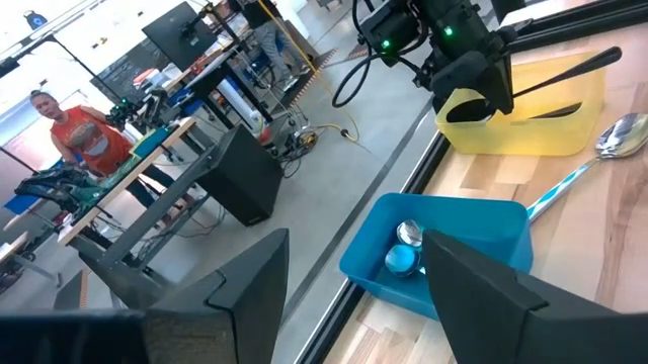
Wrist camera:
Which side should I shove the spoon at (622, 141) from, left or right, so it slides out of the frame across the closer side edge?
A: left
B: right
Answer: A
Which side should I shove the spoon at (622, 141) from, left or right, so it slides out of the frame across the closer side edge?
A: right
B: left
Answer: B
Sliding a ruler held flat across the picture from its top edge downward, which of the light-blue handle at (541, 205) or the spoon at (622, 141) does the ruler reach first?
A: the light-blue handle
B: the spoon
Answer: B
